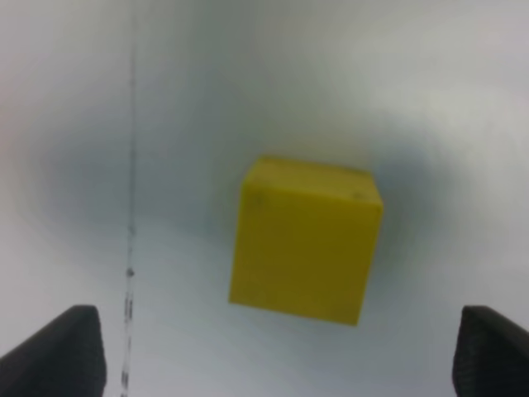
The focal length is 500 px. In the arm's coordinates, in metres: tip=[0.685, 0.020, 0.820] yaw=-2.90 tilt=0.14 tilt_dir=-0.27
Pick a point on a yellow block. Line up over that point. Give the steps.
Yellow block: at (309, 217)
Spot straight below the gripper: (292, 261)
Offset right in the picture ≈ 0.005 m
Offset up in the picture ≈ 0.015 m
Picture right, in the arm's axes = (cos(yaw), sin(yaw)) = (cos(-2.90), sin(-2.90)) = (-0.971, -0.239)
Picture up, in the arm's axes = (-sin(yaw), cos(yaw)) = (0.239, -0.971)
Move = offset right * picture right + offset up * picture up = 0.005 * (-0.971, -0.239) + 0.015 * (0.239, -0.971) = (-0.001, -0.016) m
New position = tip + move = (0.685, 0.020) + (-0.001, -0.016) = (0.684, 0.004) m
Distance to move = sqrt((-0.001)^2 + (-0.016)^2) = 0.016 m
Lined up before the move (within 0.02 m)? 0.016 < 0.02, so yes
